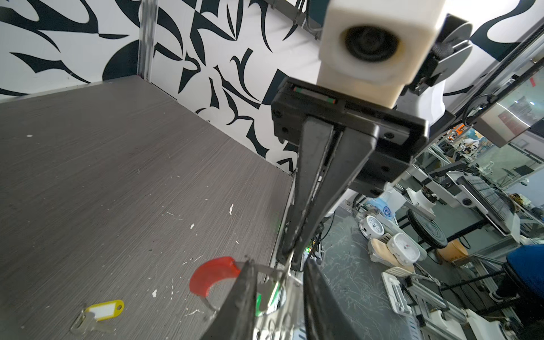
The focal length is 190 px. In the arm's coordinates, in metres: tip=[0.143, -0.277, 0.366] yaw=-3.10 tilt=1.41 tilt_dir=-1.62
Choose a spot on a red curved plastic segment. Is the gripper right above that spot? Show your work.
Red curved plastic segment: at (220, 268)
Going straight down, the gripper lands: below the image
Offset right in the image ≈ -0.018 m
Offset up in the image ≈ 0.021 m
Image right, in the arm's axes = (cos(yaw), sin(yaw)) = (cos(-3.10), sin(-3.10)) = (-0.999, -0.042)
Image up, in the arm's axes = (-sin(yaw), cos(yaw)) = (0.042, -0.999)
Move = offset right * image right + offset up * image up = -0.018 * (-0.999, -0.042) + 0.021 * (0.042, -0.999) = (0.019, -0.020) m
Target = tip + move = (0.143, -0.277) + (0.019, -0.020) = (0.162, -0.297) m
Length of the move = sqrt(0.019^2 + (-0.020)^2) = 0.028 m
Lined up (within 0.02 m)? 0.028 >= 0.02, so no
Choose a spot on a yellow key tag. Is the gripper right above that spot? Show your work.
Yellow key tag: at (108, 309)
Going straight down, the gripper lands: below the image
Offset right in the image ≈ -0.122 m
Offset up in the image ≈ 0.068 m
Image right, in the arm's axes = (cos(yaw), sin(yaw)) = (cos(-3.10), sin(-3.10)) = (-0.999, -0.042)
Image up, in the arm's axes = (-sin(yaw), cos(yaw)) = (0.042, -0.999)
Move = offset right * image right + offset up * image up = -0.122 * (-0.999, -0.042) + 0.068 * (0.042, -0.999) = (0.125, -0.063) m
Target = tip + move = (0.143, -0.277) + (0.125, -0.063) = (0.268, -0.340) m
Length of the move = sqrt(0.125^2 + (-0.063)^2) = 0.140 m
Lined up (within 0.02 m)? 0.140 >= 0.02, so no
